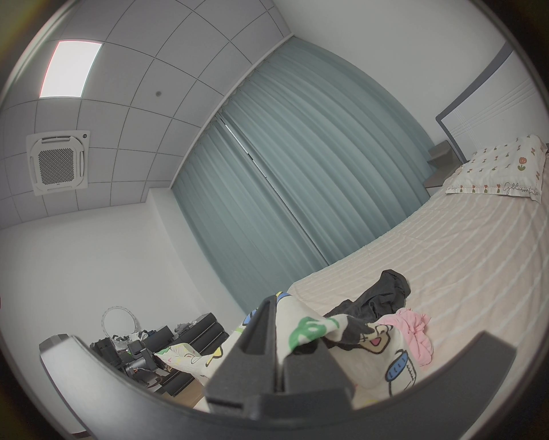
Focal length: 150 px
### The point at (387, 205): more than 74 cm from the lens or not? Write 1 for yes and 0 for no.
1

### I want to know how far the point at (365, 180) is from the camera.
125 cm

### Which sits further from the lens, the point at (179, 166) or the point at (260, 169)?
The point at (179, 166)

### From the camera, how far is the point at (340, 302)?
67 cm

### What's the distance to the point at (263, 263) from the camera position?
188 cm

